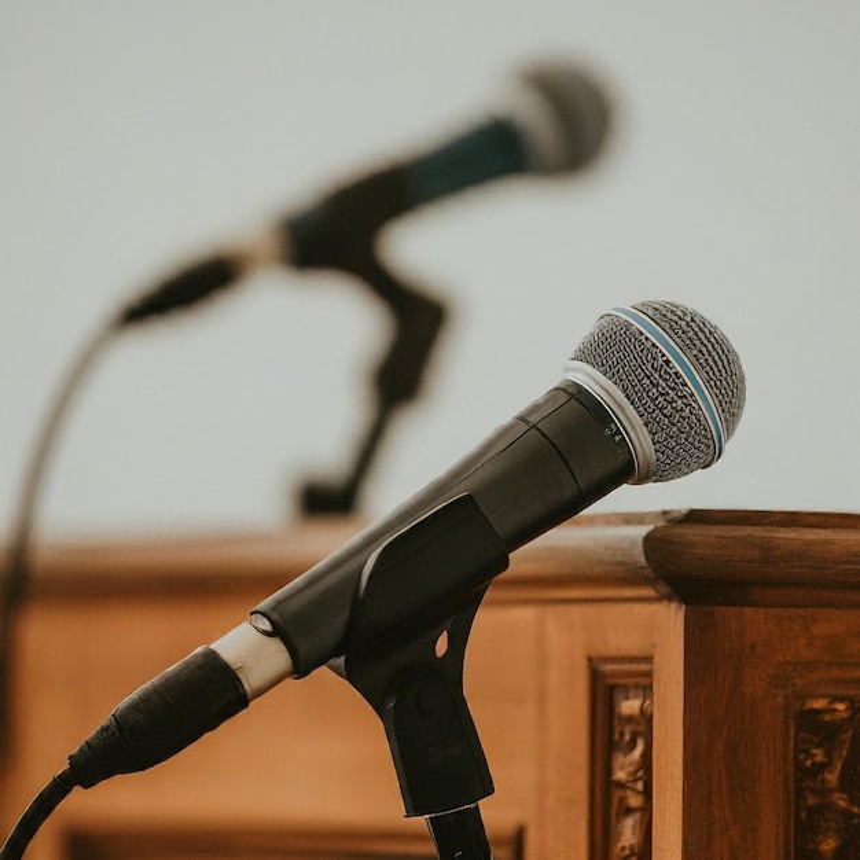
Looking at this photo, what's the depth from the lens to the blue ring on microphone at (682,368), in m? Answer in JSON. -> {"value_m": 0.505}
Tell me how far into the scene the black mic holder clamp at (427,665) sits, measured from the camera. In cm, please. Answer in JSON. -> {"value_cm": 50.5}
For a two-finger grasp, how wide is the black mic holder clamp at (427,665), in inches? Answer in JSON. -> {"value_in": 1.5}
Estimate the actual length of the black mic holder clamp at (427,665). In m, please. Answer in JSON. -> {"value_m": 0.103}
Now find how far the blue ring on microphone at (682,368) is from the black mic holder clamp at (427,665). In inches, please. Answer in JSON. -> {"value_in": 4.7}
